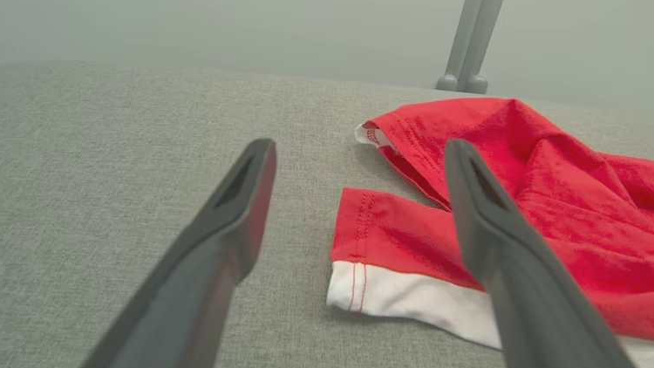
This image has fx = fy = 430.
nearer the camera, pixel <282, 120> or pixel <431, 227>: pixel <431, 227>
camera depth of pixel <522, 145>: 277 millimeters
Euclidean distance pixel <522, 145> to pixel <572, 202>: 55 millimeters
